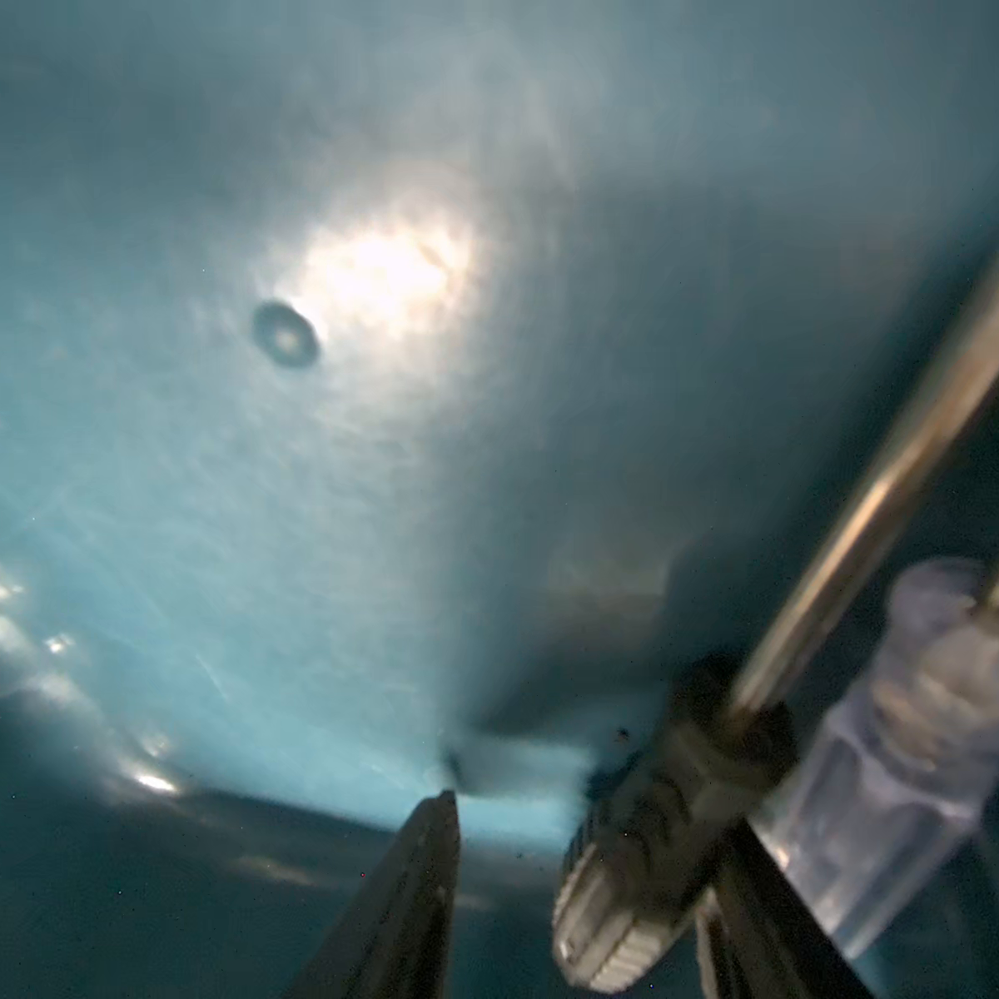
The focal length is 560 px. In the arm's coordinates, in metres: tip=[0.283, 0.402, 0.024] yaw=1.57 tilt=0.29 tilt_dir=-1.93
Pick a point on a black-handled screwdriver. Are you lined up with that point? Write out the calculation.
Black-handled screwdriver: at (643, 852)
Spot straight below the gripper: (582, 825)
Error right in the picture ≈ 0.012 m
Error up in the picture ≈ 0.011 m, after correcting for the viewing angle (in raw pixels, the point is below the landing spot)
Picture right, in the arm's axes = (cos(yaw), sin(yaw)) = (cos(1.57), sin(1.57)) = (0.001, 1.000)
Picture up, in the arm's axes = (-sin(yaw), cos(yaw)) = (-1.000, 0.001)
Move = error right × picture right + error up × picture up = 0.012 × (0.001, 1.000) + 0.011 × (-1.000, 0.001) = (-0.011, 0.012) m
Target = tip + move = (0.283, 0.402) + (-0.011, 0.012) = (0.272, 0.414) m
Distance to move = √((-0.011)² + 0.012²) = 0.016 m
Lined up (within 0.02 m)? 0.016 < 0.02, so yes
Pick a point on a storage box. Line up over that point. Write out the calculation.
Storage box: at (215, 449)
Spot straight below the gripper: (582, 825)
Error right in the picture ≈ -0.041 m
Error up in the picture ≈ 0.064 m
Picture right, in the arm's axes = (cos(yaw), sin(yaw)) = (cos(1.57), sin(1.57)) = (0.001, 1.000)
Picture up, in the arm's axes = (-sin(yaw), cos(yaw)) = (-1.000, 0.001)
Move = error right × picture right + error up × picture up = -0.041 × (0.001, 1.000) + 0.064 × (-1.000, 0.001) = (-0.064, -0.041) m
Target = tip + move = (0.283, 0.402) + (-0.064, -0.041) = (0.219, 0.361) m
Distance to move = √((-0.064)² + (-0.041)²) = 0.076 m
Lined up before moving (within 0.02 m)? 0.076 ≥ 0.02, so no
